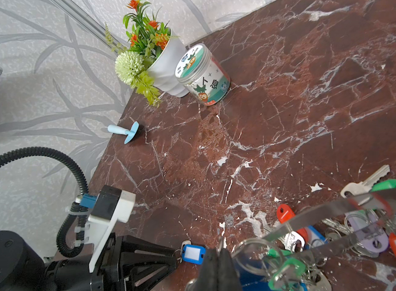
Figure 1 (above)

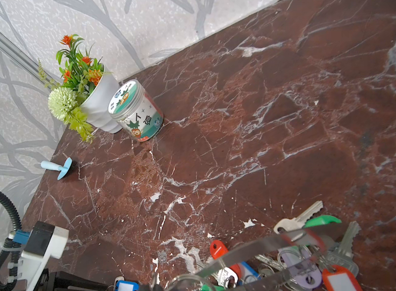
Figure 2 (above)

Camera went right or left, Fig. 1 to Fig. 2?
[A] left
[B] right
[B] right
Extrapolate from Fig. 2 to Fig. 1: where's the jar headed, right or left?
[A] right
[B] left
[A] right
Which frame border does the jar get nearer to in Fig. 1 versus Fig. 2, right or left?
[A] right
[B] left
[A] right
